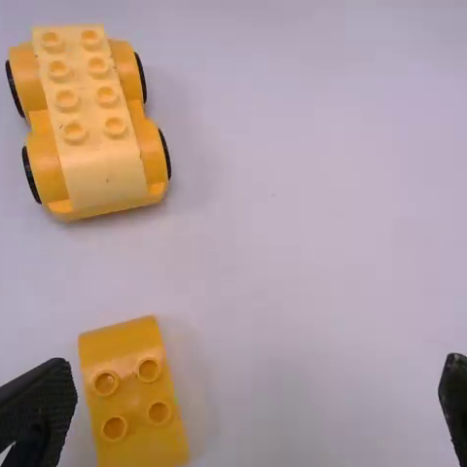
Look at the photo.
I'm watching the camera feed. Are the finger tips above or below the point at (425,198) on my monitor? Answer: below
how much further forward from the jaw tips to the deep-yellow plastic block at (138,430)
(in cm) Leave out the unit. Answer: 2.3
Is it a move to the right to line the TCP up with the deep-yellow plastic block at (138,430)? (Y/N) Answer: N
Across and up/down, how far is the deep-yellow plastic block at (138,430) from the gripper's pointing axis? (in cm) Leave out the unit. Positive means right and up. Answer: (-4.2, -5.0)
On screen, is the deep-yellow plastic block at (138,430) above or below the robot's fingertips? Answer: below
